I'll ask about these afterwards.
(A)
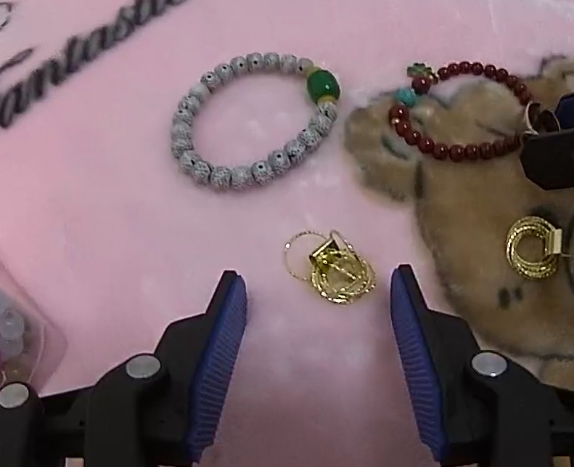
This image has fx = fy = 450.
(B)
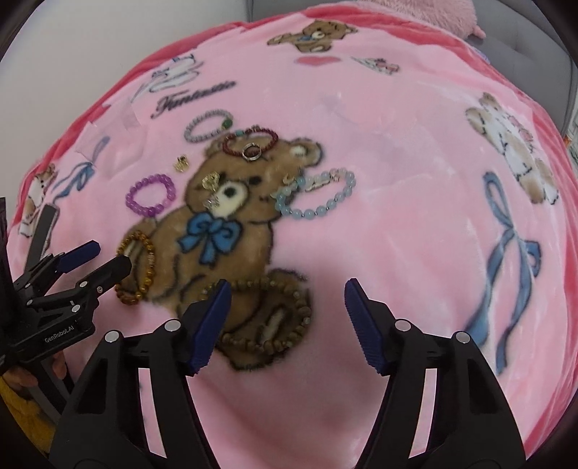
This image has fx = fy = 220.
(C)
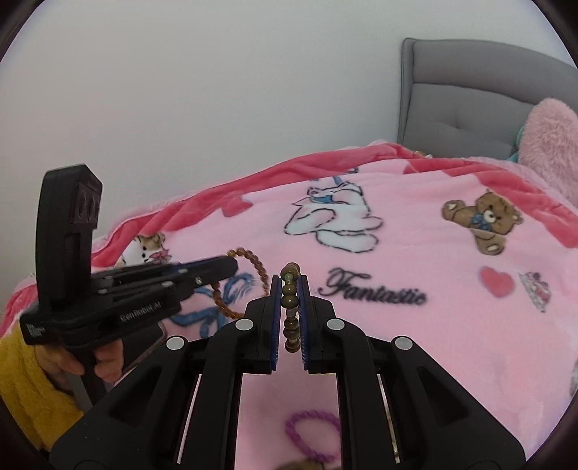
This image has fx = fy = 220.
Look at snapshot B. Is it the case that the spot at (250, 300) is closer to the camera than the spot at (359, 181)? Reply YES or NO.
YES

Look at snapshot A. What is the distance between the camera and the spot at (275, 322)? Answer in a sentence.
I'd say 12.3 cm.

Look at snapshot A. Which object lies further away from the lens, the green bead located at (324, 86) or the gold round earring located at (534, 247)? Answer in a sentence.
My answer is the green bead.

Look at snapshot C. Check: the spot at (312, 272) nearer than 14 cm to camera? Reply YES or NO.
NO

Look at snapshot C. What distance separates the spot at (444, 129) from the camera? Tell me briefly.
Estimated at 69.6 cm.

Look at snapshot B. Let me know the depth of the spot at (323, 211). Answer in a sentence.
The depth is 17.1 cm.

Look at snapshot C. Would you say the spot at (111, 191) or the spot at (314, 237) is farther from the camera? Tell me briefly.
Probably the spot at (111, 191).

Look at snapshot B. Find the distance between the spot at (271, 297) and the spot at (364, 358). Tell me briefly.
roughly 7.4 cm

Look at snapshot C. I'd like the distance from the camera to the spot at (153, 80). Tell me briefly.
Looks like 48.6 cm.

